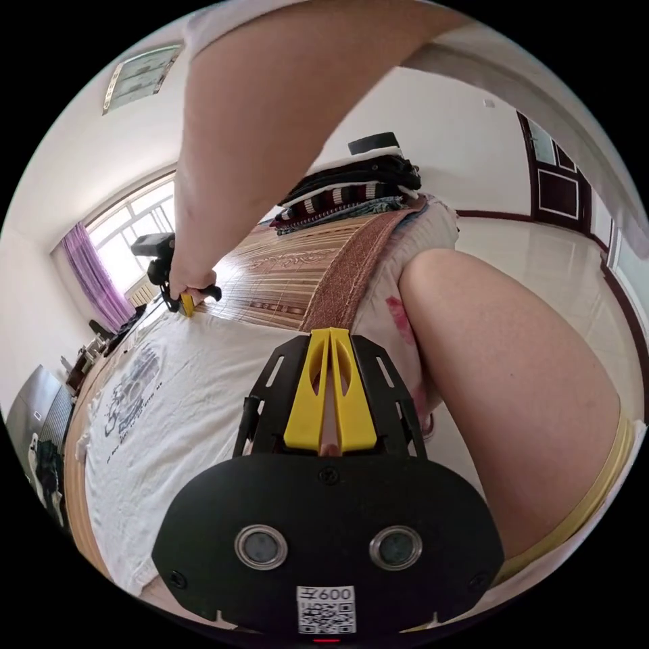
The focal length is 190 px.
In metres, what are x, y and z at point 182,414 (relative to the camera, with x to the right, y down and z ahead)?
(-0.194, 0.112, 0.198)

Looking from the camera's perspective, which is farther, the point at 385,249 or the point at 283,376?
the point at 385,249

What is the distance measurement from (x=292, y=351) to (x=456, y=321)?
0.527ft

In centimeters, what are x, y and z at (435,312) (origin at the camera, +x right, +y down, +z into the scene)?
(11.6, -1.9, 18.7)

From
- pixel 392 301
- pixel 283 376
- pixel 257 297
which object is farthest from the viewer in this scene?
pixel 257 297

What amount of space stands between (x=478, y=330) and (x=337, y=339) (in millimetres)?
136

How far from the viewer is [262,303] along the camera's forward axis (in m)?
0.316

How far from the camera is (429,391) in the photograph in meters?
0.233

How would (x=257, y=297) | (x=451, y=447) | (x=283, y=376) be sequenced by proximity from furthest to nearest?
(x=451, y=447)
(x=257, y=297)
(x=283, y=376)

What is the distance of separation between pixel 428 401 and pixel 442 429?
54.2 cm

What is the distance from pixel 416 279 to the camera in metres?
0.218

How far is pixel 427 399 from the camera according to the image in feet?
0.769

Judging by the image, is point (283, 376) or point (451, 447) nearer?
point (283, 376)

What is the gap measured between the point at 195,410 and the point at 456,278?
13.68 inches

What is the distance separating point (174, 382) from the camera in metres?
0.256

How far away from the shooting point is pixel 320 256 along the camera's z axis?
316mm

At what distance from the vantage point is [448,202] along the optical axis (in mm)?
1671

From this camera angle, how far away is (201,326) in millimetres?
365

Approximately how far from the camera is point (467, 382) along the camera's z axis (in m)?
0.148

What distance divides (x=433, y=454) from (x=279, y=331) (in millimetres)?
700

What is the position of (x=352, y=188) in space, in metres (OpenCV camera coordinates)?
(0.070, -0.393, 0.446)

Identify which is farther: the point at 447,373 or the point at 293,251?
the point at 293,251

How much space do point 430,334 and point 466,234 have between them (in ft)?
6.674
